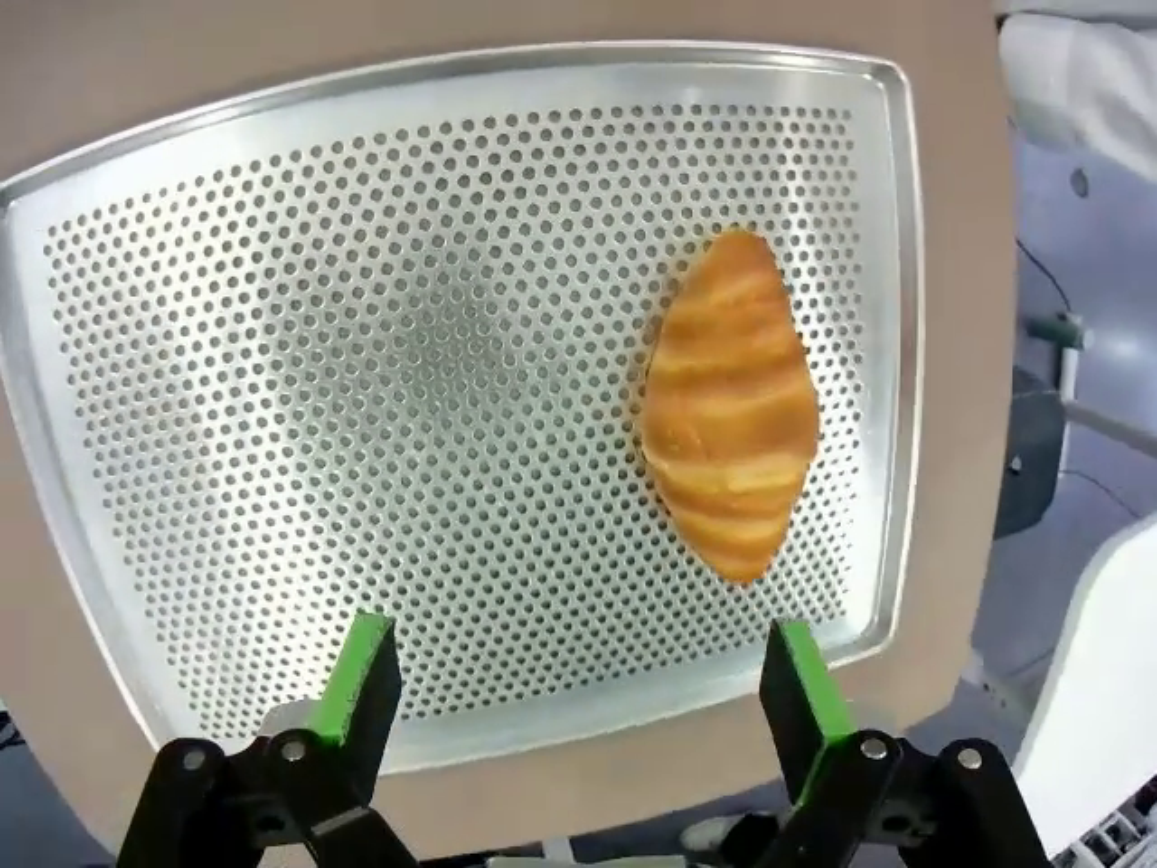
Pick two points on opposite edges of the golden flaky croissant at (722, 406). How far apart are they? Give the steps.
Actual span ≈ 6.5 cm
Endpoints: (644, 406), (816, 406)
Span in pixels = 816 - 644 = 172 px
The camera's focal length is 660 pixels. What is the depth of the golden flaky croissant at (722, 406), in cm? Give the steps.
Distance from the camera = focal length · actual span / span in pixels = 660 · 6.5 / 172 = 24.9 cm
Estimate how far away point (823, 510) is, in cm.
30.5
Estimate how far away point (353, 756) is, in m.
0.10
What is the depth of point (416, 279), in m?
0.23
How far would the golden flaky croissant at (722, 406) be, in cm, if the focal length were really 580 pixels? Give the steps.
Distance from the camera = focal length · actual span / span in pixels = 580 · 6.5 / 172 = 21.9 cm
